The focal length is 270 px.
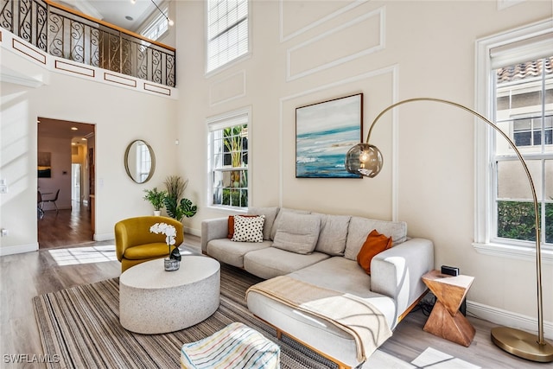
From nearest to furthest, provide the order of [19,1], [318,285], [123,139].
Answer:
[318,285] < [19,1] < [123,139]

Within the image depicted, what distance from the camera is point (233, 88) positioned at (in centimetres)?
496

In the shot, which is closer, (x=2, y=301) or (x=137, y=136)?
(x=2, y=301)

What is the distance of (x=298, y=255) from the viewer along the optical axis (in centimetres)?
303

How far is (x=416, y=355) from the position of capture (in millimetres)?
1911

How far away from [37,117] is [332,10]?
5.18 meters

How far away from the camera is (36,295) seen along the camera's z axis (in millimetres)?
2896

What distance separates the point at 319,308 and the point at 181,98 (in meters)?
5.97

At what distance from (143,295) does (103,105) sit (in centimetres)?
479

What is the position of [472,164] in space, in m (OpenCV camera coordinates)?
(1.80, -0.18, 2.47)

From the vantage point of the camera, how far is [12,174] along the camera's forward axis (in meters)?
4.49

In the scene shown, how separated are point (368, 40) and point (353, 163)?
1831 mm

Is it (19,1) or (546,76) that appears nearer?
(546,76)

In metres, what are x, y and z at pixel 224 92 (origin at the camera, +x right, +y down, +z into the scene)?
(-1.01, -1.77, 5.17)

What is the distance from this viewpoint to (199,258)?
2.95 meters

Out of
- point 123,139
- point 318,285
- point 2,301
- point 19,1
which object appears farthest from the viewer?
point 123,139

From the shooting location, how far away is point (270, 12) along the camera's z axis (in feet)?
13.9

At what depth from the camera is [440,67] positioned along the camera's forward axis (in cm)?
264

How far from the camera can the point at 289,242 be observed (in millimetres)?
3242

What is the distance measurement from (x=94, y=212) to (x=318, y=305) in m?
5.49

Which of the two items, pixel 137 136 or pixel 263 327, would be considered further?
pixel 137 136

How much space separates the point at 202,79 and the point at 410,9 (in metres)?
4.18

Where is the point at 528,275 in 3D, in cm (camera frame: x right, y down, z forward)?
(208, 75, 221)
